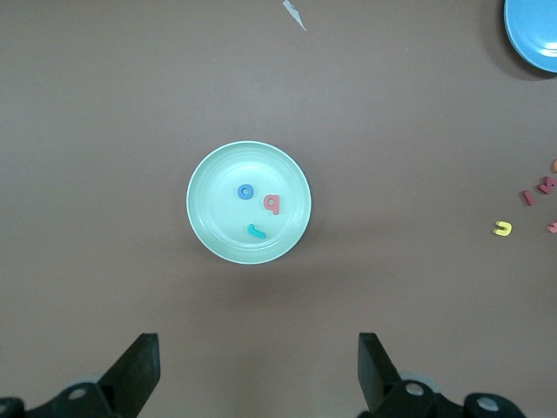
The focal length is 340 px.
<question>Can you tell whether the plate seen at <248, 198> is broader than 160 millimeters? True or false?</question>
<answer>true</answer>
